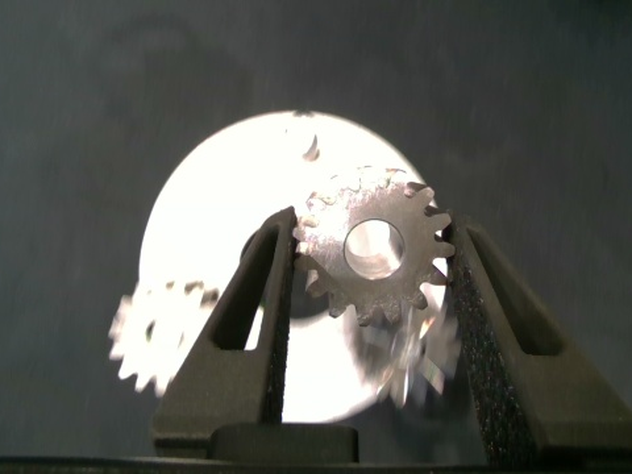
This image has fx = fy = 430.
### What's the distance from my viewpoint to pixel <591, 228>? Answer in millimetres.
approximately 203 millimetres

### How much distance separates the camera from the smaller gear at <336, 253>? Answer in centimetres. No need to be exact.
approximately 11 centimetres

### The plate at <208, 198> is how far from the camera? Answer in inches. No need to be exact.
approximately 7 inches

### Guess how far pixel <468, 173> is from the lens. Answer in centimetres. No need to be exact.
approximately 20 centimetres

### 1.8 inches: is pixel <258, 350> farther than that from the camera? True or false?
true

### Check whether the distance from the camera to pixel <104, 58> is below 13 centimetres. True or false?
false

